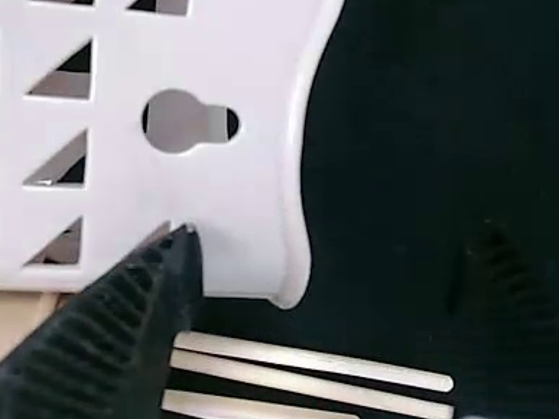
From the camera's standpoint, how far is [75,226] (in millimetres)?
148

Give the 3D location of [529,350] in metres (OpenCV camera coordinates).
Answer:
(0.036, 0.020, 0.100)

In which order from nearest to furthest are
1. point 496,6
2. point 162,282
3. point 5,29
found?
point 162,282 → point 5,29 → point 496,6

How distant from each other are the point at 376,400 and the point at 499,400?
131mm

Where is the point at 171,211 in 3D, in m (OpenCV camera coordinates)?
(-0.027, 0.001, 0.160)

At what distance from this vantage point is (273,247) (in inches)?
6.72

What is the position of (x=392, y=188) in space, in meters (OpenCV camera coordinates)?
(0.034, -0.007, 0.203)

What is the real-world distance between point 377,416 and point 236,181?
0.104 metres

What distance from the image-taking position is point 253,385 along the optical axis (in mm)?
209

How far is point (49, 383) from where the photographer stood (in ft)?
0.297

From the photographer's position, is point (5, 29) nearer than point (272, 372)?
Yes

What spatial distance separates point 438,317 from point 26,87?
14.5 centimetres

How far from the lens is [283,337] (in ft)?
0.682

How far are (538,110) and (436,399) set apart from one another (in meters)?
0.099

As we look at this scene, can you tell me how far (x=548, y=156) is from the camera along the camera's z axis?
212mm

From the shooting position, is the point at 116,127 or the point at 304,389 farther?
the point at 304,389

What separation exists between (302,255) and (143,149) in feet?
0.166

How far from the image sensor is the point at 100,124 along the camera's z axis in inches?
5.90

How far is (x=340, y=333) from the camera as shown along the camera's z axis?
8.34 inches

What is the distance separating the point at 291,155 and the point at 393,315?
0.076 meters

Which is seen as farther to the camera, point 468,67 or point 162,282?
point 468,67

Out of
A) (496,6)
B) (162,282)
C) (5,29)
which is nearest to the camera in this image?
(162,282)

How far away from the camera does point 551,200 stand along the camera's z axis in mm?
217
